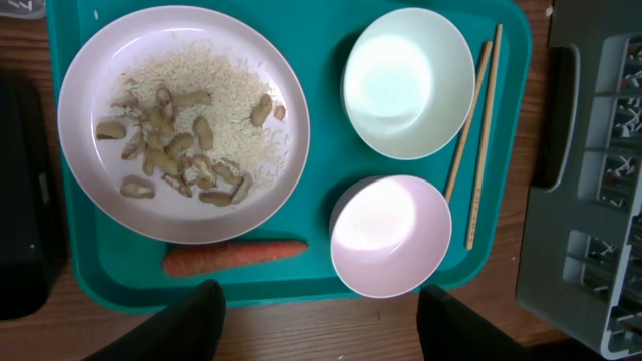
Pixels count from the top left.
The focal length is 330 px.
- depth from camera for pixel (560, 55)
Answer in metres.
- 0.341 m
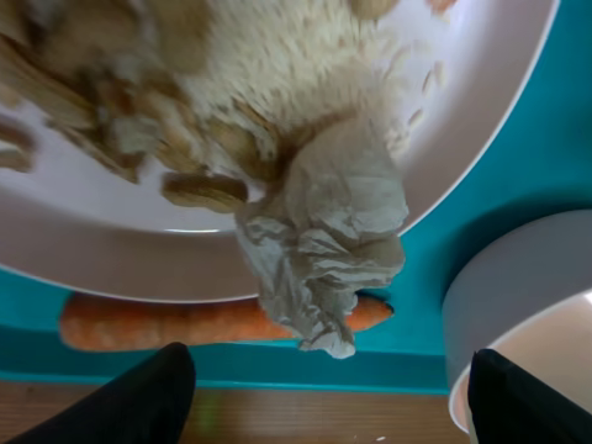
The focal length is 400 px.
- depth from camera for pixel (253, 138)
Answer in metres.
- 0.120 m
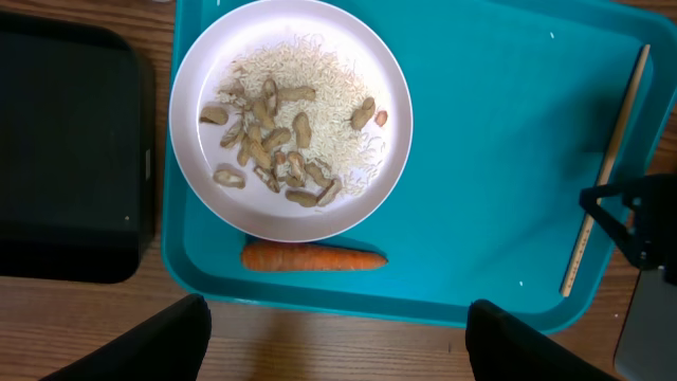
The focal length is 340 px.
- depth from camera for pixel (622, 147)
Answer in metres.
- 0.316 m
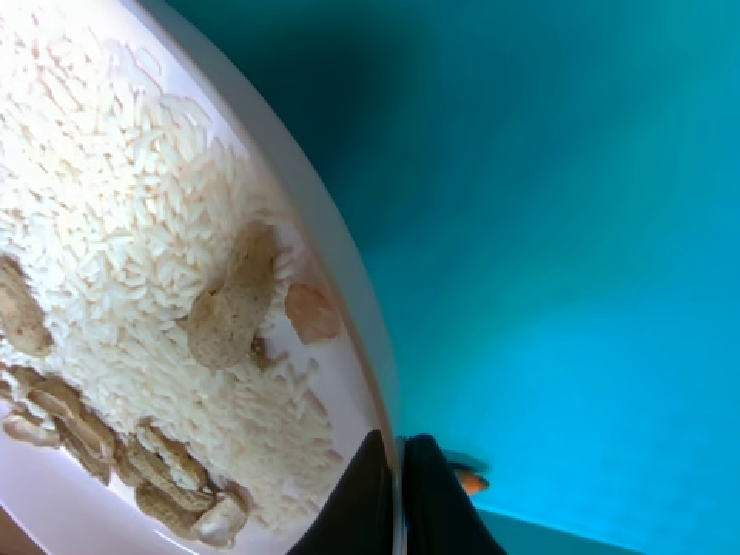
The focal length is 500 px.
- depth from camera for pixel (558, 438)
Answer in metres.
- 0.227 m
